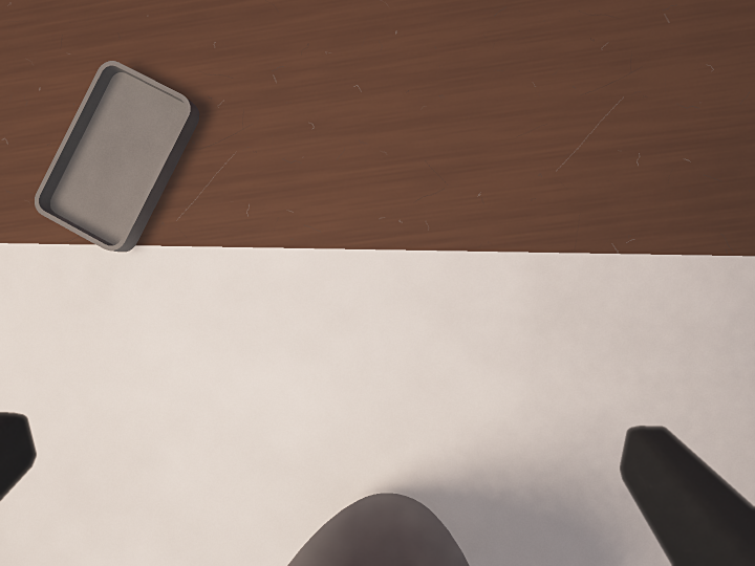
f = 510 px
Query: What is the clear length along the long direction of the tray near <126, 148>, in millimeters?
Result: 87
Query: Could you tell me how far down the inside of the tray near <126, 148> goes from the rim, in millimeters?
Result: 8
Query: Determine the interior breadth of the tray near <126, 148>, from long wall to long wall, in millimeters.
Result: 52
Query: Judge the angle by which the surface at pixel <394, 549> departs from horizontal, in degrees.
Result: 87
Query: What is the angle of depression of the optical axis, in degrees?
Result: 84
